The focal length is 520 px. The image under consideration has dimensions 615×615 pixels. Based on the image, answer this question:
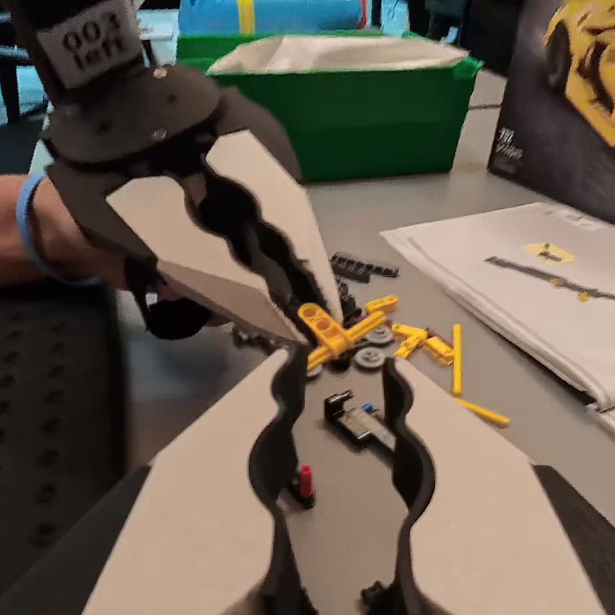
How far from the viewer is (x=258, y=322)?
0.186m

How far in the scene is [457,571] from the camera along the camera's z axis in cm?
6.6

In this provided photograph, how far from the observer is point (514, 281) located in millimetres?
398

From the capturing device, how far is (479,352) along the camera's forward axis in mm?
330

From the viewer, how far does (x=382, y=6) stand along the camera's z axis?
488.3 cm

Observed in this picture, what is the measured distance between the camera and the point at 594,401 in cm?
28.3

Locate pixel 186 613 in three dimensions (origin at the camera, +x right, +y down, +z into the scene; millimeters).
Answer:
(-16, 41, 63)

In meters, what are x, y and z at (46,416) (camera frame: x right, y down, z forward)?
(-0.125, 0.057, 0.258)

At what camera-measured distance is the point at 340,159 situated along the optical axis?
580mm

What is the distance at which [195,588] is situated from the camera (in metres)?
0.067

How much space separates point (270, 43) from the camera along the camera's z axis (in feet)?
1.756
